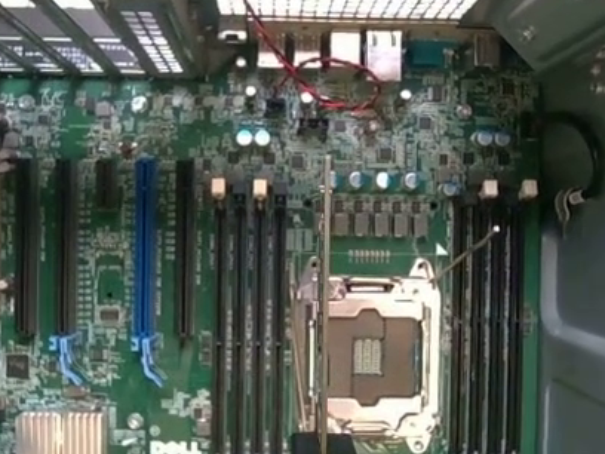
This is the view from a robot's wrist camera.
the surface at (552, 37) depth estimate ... 9in
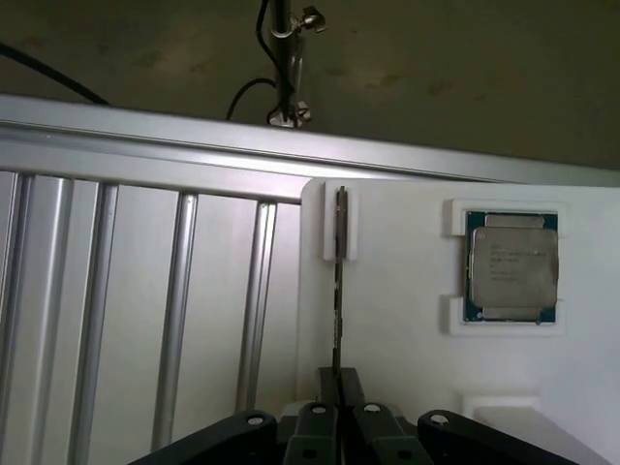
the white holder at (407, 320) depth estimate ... 7in
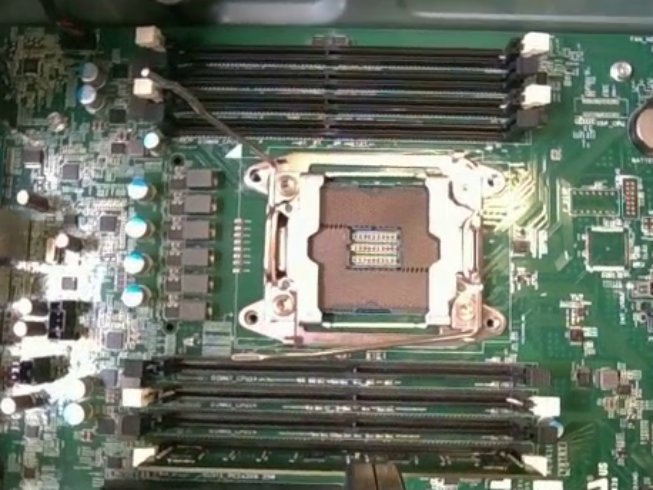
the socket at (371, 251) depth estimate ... 9in
